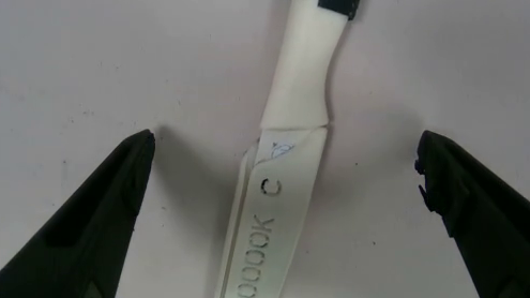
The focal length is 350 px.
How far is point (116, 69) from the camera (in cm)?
12.4
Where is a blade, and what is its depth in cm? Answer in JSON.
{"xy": [277, 177], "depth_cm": 11.9}
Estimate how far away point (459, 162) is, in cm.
9.9
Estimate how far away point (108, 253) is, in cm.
8.3
